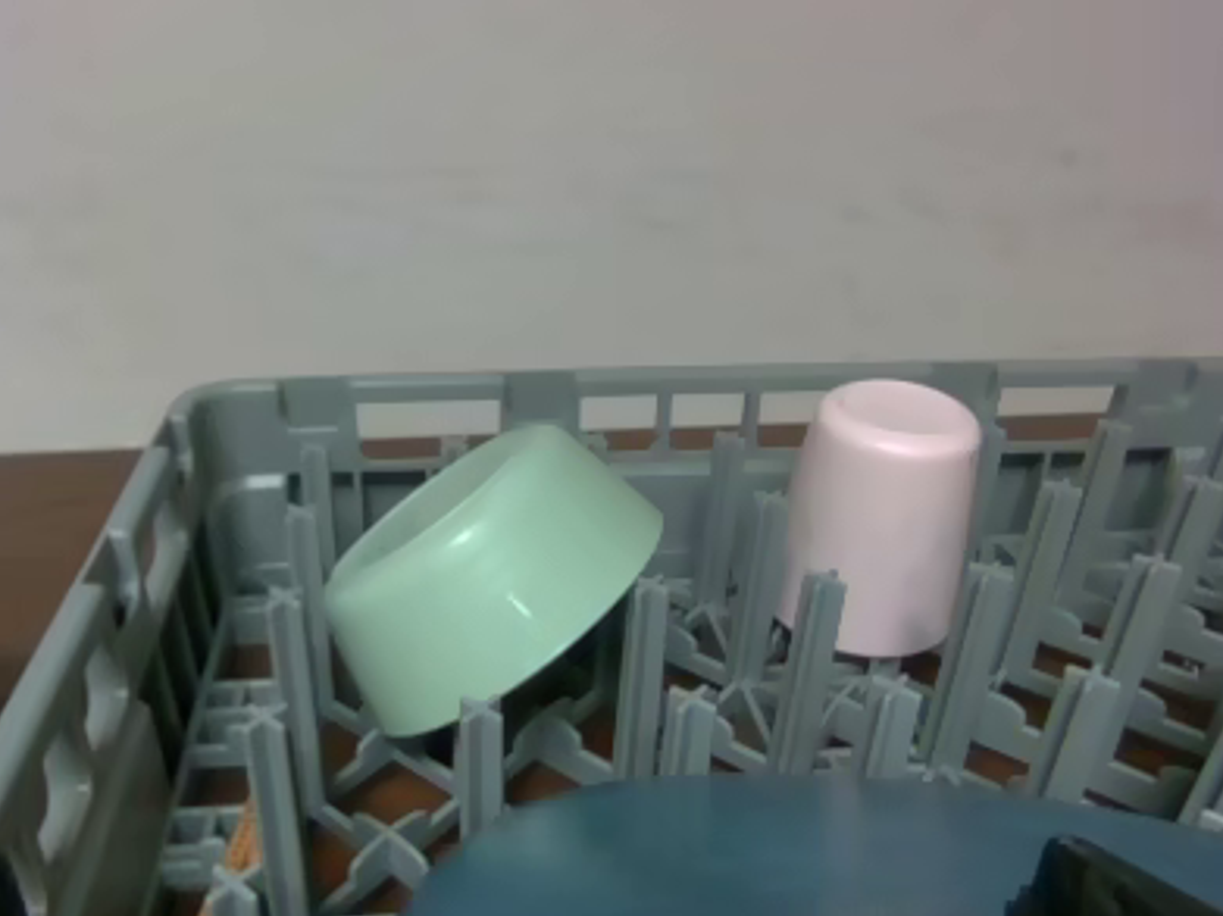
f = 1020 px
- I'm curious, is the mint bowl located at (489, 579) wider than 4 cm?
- Yes
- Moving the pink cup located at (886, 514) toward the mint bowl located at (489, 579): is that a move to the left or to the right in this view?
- Left
